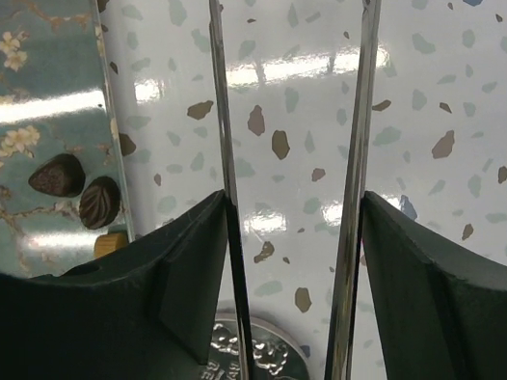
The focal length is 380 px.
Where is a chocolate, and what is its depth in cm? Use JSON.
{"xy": [60, 177], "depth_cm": 24.7}
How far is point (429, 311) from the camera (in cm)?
7.4
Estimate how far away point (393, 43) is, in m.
0.258
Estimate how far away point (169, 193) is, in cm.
27.2
